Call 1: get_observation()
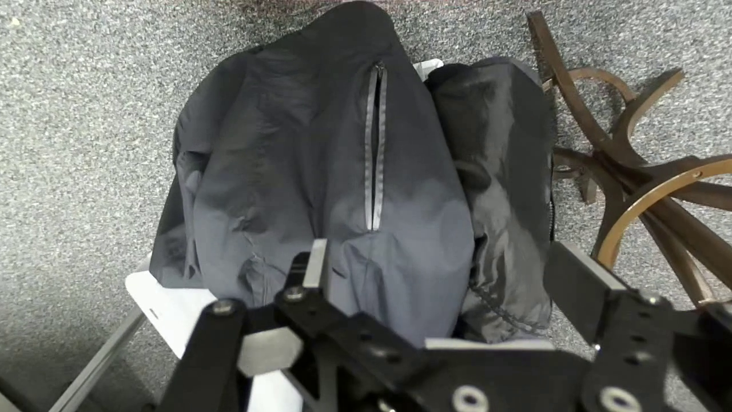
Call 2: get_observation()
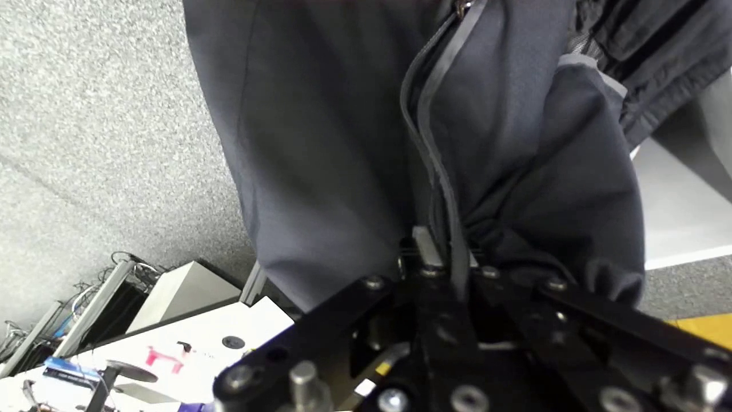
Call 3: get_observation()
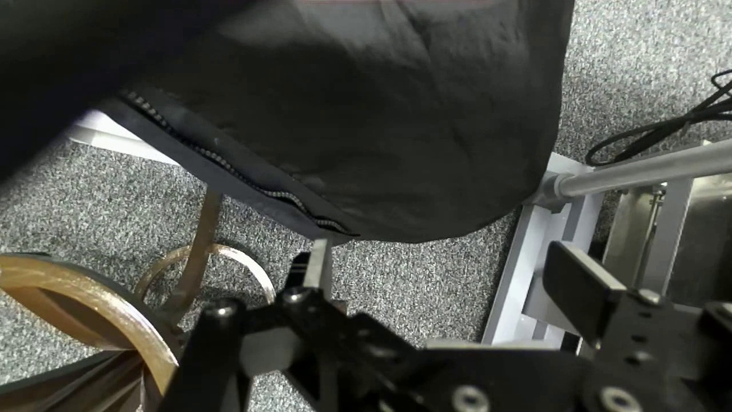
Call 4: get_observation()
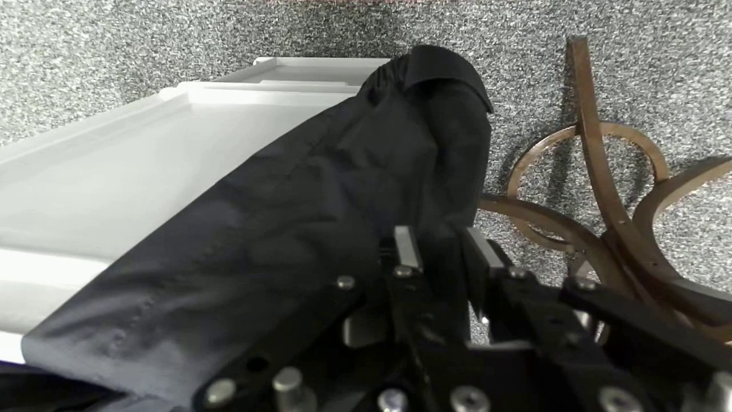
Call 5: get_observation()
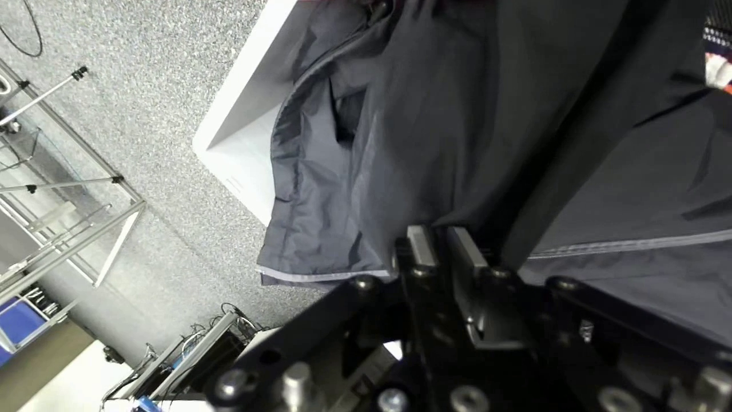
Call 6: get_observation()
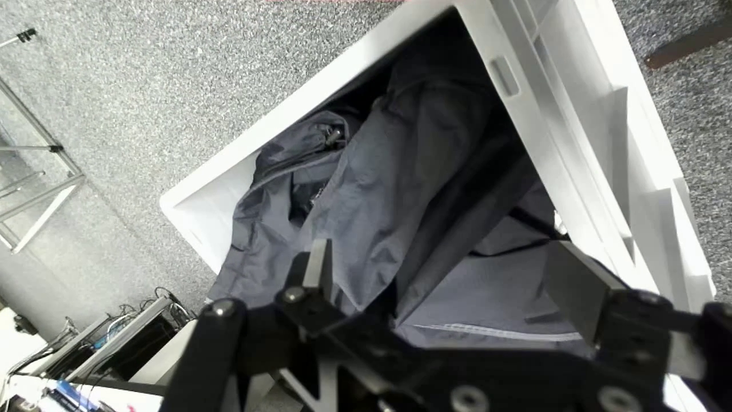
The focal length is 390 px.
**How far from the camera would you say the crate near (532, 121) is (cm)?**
19.3 cm

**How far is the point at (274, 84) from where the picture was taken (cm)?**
122.2 cm

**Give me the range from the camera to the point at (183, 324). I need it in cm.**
275.8 cm

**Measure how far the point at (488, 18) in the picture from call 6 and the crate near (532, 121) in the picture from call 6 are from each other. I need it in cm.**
5.3 cm

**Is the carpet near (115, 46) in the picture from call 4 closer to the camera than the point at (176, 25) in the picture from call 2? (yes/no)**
Yes

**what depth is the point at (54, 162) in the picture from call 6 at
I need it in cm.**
232.4 cm

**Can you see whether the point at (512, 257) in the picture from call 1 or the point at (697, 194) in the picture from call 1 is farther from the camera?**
The point at (697, 194) in the picture from call 1

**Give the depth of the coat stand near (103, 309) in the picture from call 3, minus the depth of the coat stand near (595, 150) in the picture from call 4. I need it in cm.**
-37.6 cm

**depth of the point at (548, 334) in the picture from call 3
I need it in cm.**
79.8 cm

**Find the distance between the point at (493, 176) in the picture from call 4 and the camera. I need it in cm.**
84.6 cm

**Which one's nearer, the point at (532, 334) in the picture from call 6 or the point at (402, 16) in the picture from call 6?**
The point at (402, 16) in the picture from call 6

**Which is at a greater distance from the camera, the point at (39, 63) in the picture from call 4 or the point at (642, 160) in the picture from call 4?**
The point at (39, 63) in the picture from call 4

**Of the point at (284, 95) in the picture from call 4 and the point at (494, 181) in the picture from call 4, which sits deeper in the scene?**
The point at (494, 181) in the picture from call 4

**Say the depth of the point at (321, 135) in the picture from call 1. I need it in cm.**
38.3 cm

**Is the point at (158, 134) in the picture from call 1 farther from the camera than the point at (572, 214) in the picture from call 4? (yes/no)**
Yes

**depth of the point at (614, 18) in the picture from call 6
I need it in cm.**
72.9 cm

